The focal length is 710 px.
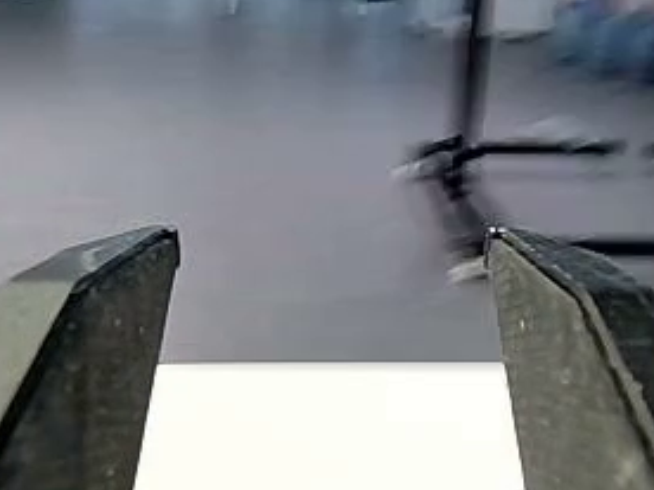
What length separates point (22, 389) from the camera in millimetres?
63

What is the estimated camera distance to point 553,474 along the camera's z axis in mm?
78

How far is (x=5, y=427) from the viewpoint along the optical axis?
0.198 feet

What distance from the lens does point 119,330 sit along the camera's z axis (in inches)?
3.22

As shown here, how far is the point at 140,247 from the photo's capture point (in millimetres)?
88

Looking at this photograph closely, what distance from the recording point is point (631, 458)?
0.059 metres

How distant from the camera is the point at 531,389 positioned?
0.085m

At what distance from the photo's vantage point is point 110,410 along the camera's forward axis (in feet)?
0.260

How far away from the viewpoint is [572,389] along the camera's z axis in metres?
0.072
